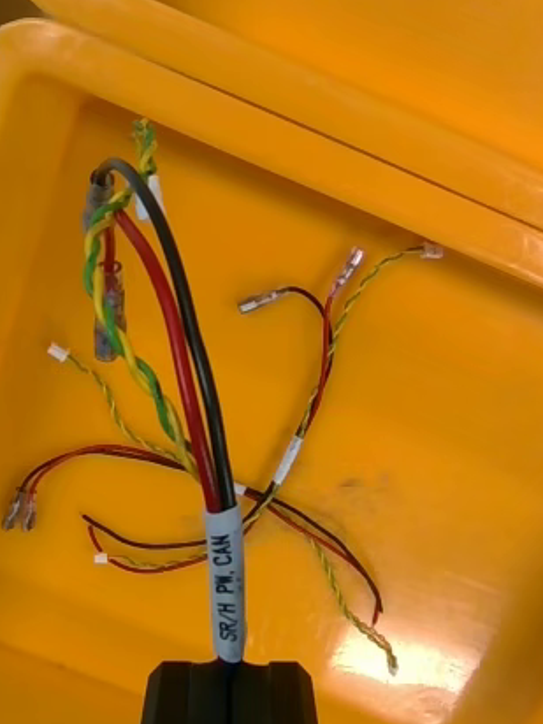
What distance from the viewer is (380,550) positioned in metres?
0.319

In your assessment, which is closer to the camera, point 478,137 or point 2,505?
point 478,137

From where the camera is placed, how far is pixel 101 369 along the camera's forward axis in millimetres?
293

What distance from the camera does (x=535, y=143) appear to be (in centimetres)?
26.1

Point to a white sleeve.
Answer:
[225, 575]

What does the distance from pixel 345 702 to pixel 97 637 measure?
127 mm

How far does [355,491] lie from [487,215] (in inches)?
5.74

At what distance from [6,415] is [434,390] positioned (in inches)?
7.30

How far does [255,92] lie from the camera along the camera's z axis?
0.645ft

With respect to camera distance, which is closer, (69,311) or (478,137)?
(478,137)

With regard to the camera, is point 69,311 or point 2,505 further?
point 2,505

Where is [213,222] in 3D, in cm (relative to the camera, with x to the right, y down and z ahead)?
(-2.3, -5.5, 27.2)

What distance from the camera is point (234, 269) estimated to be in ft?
0.912

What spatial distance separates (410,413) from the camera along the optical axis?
0.297m

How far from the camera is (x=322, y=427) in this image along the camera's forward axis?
0.983 ft

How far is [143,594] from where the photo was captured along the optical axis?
32.9cm

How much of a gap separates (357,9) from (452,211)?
0.308 feet

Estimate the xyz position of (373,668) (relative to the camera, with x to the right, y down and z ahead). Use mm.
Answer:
(49, 148, 341)
